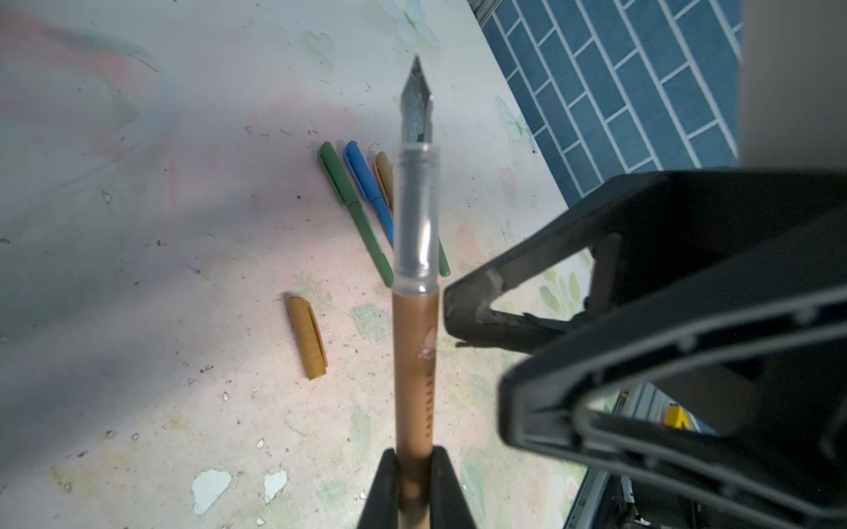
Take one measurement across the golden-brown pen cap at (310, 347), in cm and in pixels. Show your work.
True size ≈ 5.7 cm
Opposite edges: (296, 297), (319, 376)
Apparent size = sqrt((319 - 296)^2 + (376 - 297)^2) = 82 px
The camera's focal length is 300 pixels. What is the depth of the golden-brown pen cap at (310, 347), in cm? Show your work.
Depth = focal length * true size / apparent size = 300 * 5.7 / 82 = 20.9 cm
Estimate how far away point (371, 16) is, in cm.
37.1
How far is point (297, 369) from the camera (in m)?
0.211
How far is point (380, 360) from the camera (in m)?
0.249
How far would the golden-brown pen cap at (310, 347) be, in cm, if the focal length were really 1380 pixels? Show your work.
Depth = focal length * true size / apparent size = 1380 * 5.7 / 82 = 95.9 cm
